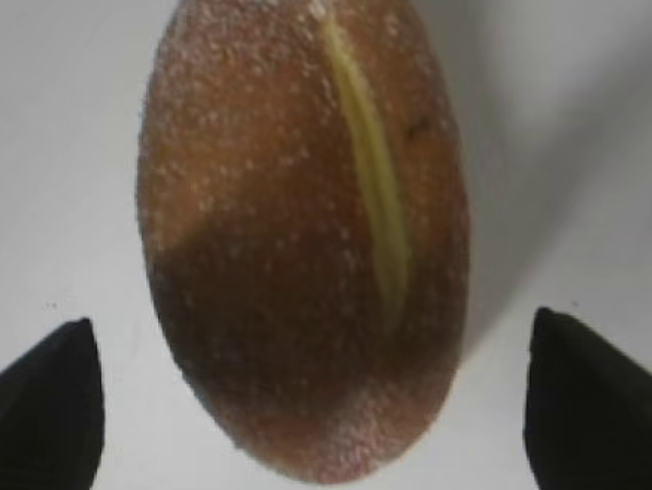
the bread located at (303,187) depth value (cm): 11.8
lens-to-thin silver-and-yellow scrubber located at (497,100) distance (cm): not found
